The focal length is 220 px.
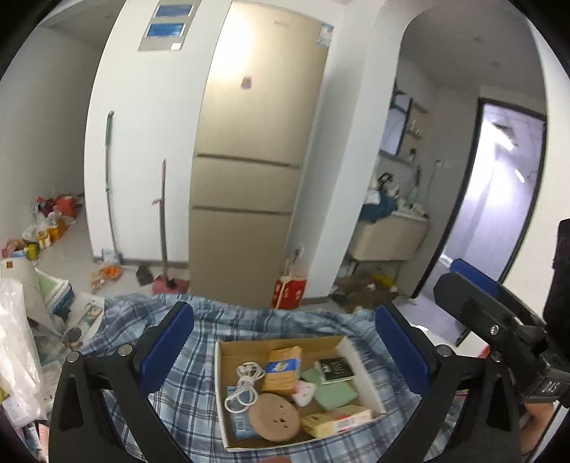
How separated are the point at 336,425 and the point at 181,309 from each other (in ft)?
0.856

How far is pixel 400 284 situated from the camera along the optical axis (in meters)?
2.046

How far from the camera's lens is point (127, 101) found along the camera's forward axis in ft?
3.058

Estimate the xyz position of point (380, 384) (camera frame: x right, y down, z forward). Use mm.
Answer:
(180, 274, 320)

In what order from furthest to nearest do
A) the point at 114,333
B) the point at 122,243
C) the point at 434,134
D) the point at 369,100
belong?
the point at 434,134
the point at 122,243
the point at 369,100
the point at 114,333

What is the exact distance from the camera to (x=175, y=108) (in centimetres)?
108.7

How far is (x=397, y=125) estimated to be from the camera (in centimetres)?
154.8

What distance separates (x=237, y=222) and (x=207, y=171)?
0.296 meters

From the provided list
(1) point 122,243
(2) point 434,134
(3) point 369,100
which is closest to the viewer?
(3) point 369,100

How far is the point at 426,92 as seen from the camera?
1.439 metres

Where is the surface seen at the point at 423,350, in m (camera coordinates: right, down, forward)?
(0.052, 0.042, 0.063)

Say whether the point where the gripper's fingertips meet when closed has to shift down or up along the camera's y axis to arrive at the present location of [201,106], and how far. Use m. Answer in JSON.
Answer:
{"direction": "up", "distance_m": 0.602}

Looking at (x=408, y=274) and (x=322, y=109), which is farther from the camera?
(x=408, y=274)

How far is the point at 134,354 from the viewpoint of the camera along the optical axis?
0.060 meters

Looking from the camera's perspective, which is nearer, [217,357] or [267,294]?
[217,357]

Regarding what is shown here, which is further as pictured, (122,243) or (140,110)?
(122,243)

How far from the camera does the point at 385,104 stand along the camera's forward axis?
1030 millimetres

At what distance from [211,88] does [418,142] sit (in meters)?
1.893

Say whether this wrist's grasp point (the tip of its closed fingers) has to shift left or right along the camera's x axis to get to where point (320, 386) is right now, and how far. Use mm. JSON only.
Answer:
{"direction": "right", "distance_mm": 59}

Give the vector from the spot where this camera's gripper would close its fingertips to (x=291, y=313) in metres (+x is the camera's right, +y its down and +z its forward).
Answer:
(0.012, 0.113, 0.298)

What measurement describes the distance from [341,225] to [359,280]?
94.3 centimetres

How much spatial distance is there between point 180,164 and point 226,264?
75.7 centimetres

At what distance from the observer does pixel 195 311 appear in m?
0.366

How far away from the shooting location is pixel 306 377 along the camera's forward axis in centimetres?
32.2

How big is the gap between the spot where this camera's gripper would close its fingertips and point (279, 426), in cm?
22.9

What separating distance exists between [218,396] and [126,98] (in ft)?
5.403

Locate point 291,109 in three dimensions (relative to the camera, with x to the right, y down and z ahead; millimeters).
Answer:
(30, -593, 869)
